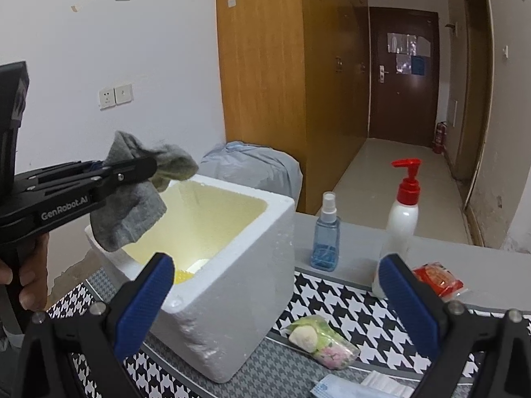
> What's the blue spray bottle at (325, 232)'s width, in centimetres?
3.9 centimetres
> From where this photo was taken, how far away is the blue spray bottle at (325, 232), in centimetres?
35.1 centimetres
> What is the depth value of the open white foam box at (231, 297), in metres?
0.185 metres
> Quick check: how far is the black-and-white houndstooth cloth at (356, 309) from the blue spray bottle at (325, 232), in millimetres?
122 millimetres
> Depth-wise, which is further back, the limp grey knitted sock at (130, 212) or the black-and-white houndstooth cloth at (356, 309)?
the black-and-white houndstooth cloth
